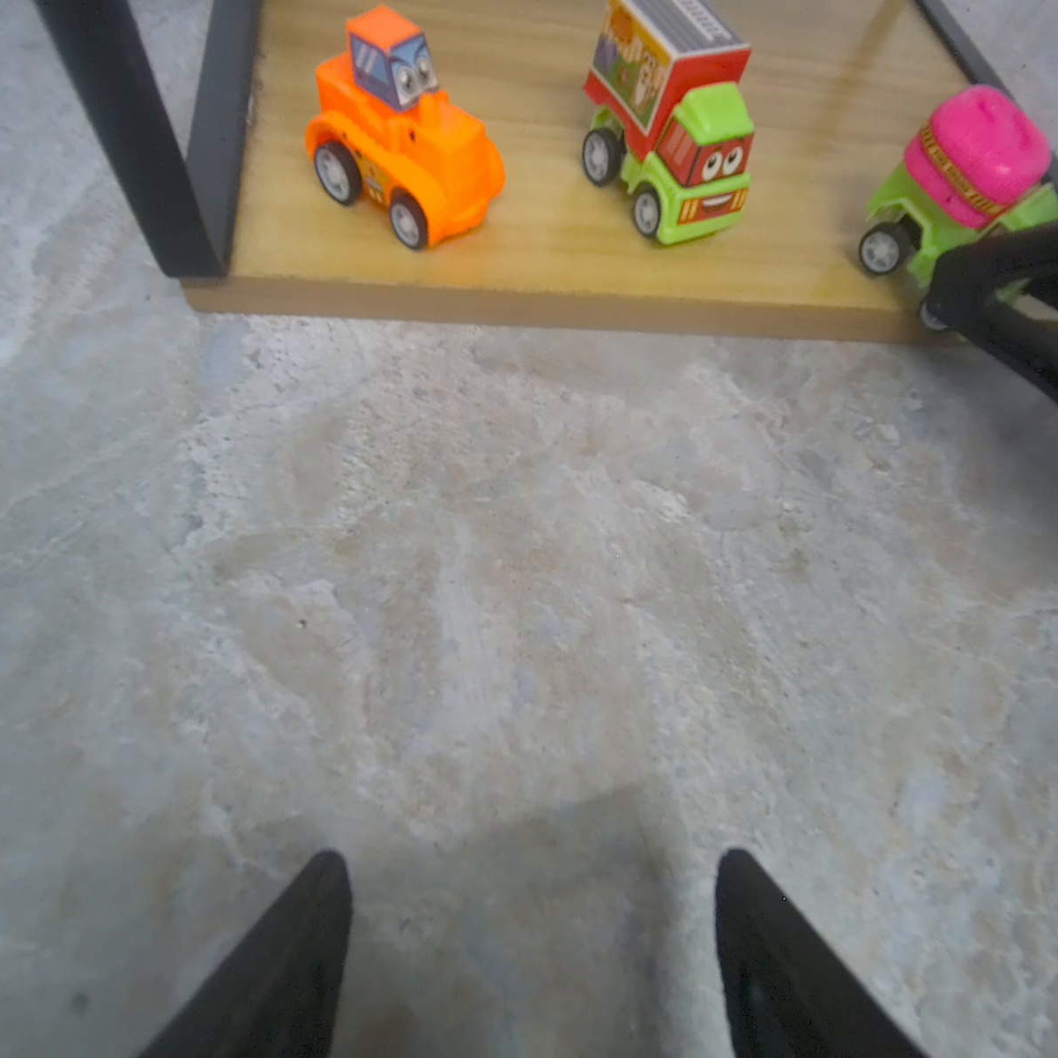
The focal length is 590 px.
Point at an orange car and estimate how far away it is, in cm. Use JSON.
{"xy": [396, 145], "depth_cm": 13.6}
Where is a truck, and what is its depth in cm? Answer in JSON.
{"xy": [672, 130], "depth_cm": 14.9}
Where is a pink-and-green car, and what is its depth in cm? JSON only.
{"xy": [960, 192], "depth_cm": 14.9}
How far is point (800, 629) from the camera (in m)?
0.14
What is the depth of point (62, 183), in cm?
15.6
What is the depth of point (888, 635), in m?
0.14
